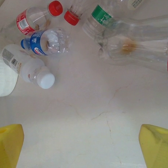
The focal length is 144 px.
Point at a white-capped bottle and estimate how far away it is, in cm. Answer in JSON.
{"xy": [33, 71], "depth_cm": 33.4}
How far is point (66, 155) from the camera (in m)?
0.34
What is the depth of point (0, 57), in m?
0.44
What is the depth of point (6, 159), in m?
0.07
